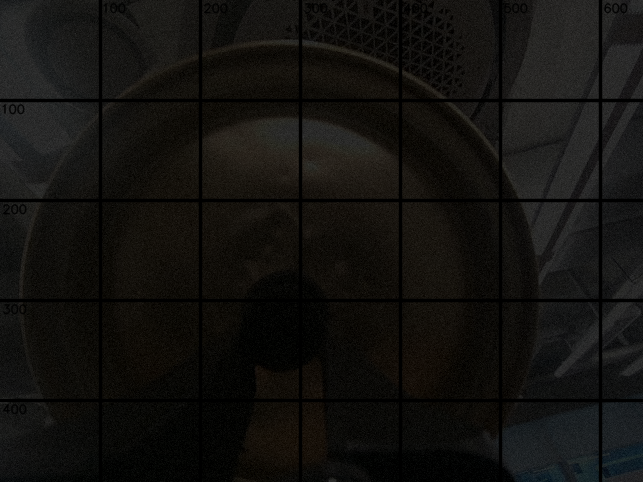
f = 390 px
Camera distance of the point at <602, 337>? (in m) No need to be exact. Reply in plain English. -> It's roughly 3.7 metres from the lens.
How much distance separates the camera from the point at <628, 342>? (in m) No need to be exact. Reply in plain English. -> Depth: 4.3 metres.
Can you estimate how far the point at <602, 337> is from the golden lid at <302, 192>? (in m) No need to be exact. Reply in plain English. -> Close to 4.5 metres.
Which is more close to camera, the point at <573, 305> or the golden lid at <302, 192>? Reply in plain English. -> The golden lid at <302, 192> is closest.
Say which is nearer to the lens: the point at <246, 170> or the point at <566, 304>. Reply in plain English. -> Looks like the point at <246, 170>.
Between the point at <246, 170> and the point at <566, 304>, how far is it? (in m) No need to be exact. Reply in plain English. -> 4.4 metres
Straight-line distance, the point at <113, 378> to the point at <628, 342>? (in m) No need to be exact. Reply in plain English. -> Best guess: 5.5 metres.
